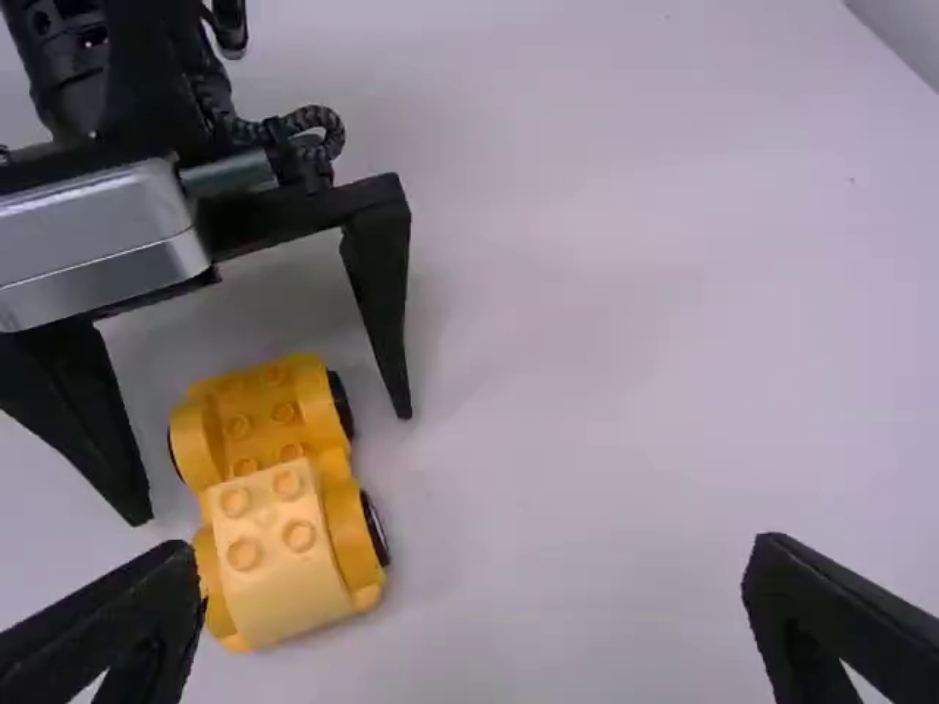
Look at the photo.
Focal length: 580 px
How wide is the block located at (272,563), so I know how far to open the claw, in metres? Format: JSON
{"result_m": 0.052}
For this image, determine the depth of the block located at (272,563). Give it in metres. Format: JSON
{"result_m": 0.166}
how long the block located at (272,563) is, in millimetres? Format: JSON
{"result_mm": 94}
